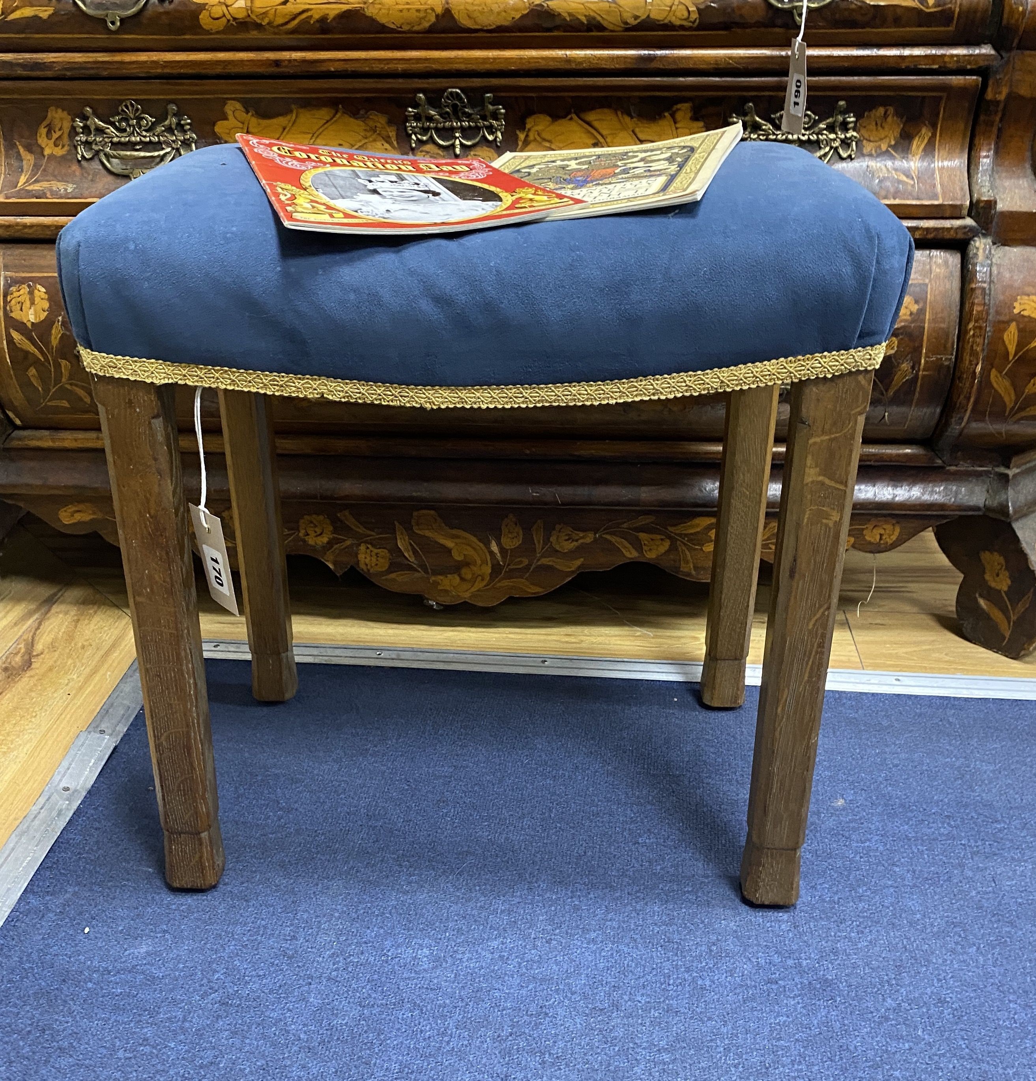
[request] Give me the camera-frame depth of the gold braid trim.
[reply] 89 cm
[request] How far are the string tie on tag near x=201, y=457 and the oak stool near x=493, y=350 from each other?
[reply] 18 cm
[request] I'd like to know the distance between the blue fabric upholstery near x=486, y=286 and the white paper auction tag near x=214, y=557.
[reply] 24 cm
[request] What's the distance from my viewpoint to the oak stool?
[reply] 87 cm
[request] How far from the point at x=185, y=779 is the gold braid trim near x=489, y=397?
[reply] 31 cm
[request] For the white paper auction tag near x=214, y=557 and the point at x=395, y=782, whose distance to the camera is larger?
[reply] the point at x=395, y=782
